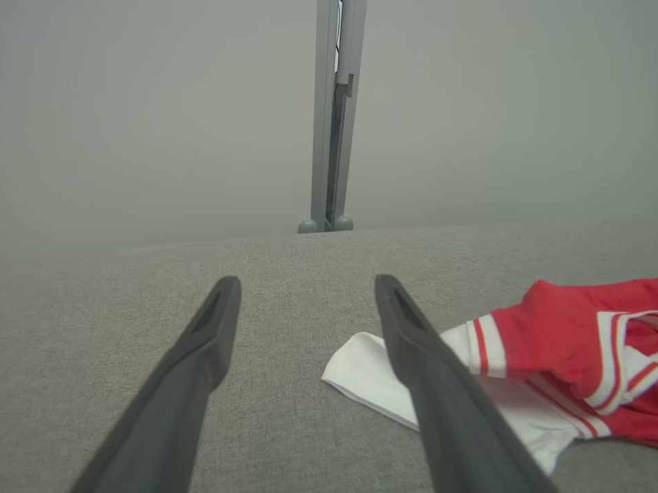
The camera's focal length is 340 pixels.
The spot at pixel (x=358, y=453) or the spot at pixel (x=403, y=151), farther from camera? The spot at pixel (x=403, y=151)
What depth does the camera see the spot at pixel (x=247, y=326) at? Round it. About 10in
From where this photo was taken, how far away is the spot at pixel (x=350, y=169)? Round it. About 26in
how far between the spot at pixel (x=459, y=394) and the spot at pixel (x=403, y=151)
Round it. About 25in
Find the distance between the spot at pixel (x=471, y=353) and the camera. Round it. About 8in
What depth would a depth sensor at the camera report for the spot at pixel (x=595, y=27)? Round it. About 23in
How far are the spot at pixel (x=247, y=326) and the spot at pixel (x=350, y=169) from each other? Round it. About 19in
